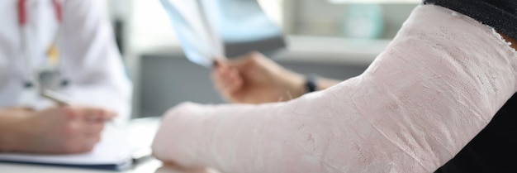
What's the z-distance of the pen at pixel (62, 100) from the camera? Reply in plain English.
The distance between the lens and the pen at pixel (62, 100) is 137.9cm.

